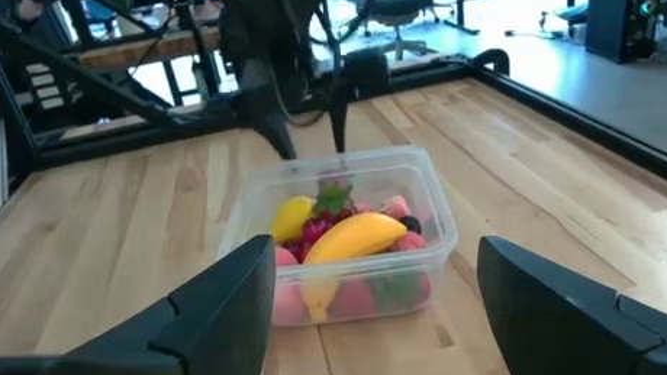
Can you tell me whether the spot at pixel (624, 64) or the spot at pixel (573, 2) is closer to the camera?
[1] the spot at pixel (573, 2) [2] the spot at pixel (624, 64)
2
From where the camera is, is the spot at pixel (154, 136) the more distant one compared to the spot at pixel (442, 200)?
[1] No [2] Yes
2
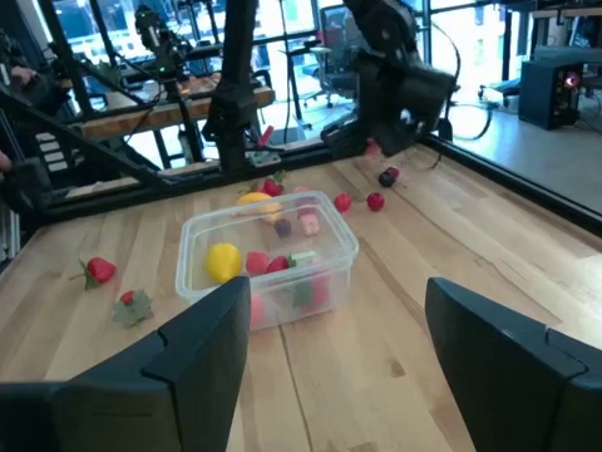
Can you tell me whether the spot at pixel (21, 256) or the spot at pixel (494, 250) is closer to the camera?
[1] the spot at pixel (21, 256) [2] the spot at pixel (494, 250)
2
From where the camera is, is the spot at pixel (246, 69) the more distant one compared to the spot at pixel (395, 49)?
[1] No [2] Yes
2
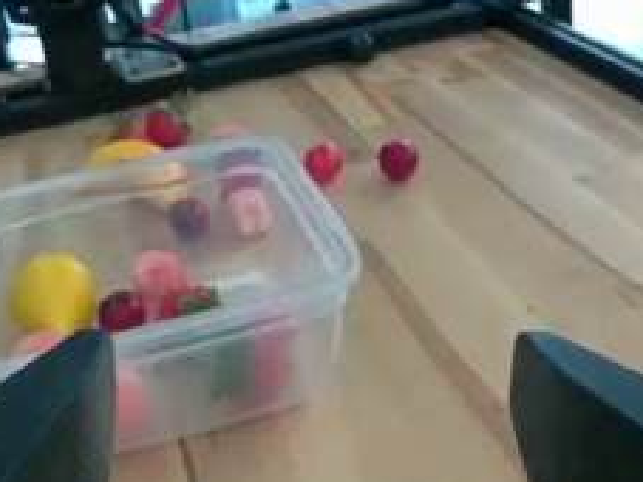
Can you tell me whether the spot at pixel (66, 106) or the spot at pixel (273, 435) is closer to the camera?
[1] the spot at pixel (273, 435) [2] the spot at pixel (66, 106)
1
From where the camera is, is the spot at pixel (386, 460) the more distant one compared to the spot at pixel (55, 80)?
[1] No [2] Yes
1
